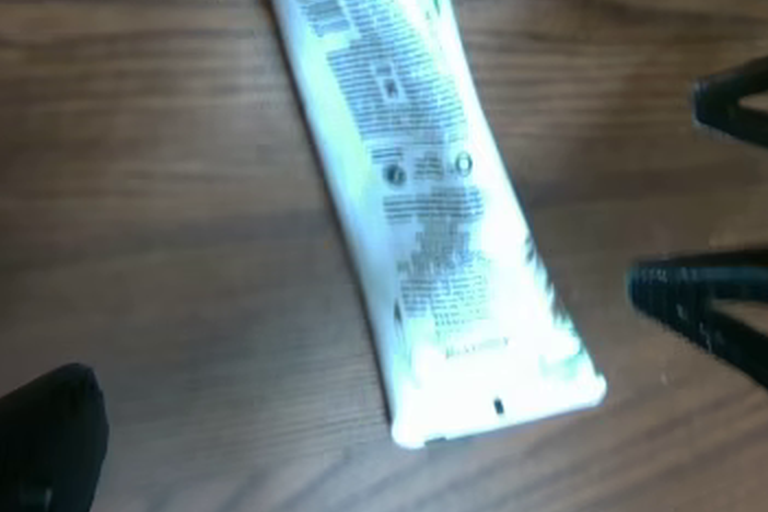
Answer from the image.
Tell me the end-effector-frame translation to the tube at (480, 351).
5mm right / 86mm down / 109mm forward.
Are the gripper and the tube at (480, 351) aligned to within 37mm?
No.
